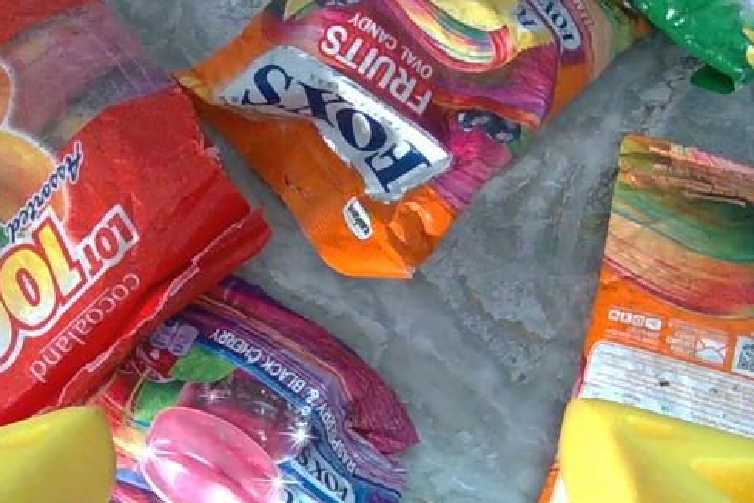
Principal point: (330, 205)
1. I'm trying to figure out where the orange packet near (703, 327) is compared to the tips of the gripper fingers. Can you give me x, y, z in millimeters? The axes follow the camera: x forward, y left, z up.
[103, -122, -5]
